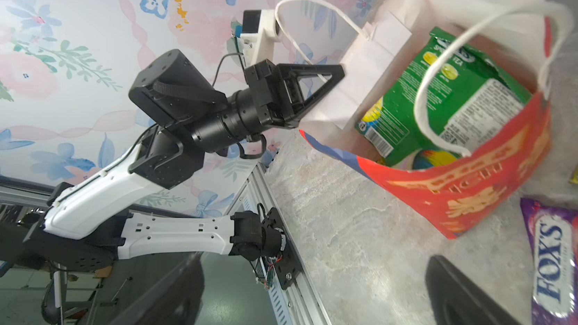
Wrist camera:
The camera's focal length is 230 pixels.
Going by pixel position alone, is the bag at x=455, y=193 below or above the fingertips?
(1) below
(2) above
(2) above
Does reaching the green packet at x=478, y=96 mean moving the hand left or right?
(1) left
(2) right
(2) right
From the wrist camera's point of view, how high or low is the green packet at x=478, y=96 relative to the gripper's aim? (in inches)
0.7 in up.
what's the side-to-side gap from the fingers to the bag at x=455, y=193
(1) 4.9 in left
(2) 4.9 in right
(2) 4.9 in right
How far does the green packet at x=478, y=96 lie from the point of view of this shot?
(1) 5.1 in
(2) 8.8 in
(2) 8.8 in
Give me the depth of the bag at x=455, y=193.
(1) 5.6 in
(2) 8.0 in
(2) 8.0 in
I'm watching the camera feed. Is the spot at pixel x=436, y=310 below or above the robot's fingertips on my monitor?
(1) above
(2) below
(2) below
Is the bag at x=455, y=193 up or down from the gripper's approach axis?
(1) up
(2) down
(2) down
